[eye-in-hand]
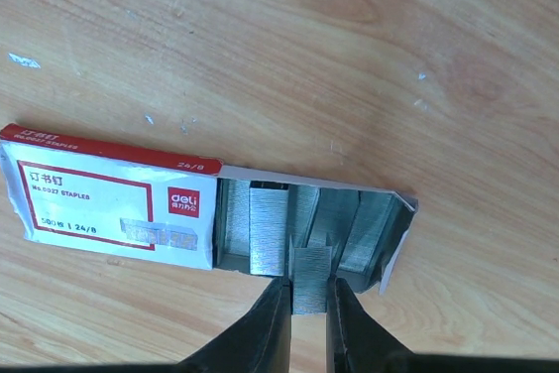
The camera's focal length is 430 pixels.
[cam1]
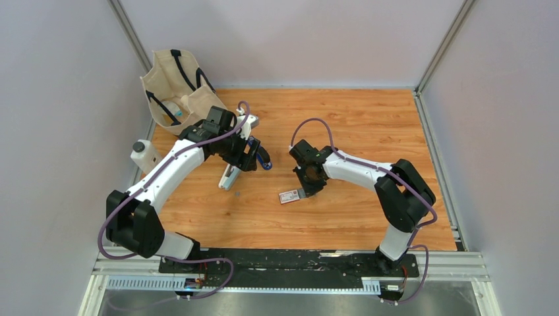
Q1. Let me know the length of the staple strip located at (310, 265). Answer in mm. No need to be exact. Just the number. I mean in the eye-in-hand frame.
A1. 22

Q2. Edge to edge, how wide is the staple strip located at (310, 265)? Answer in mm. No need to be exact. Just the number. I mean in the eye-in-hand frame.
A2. 12

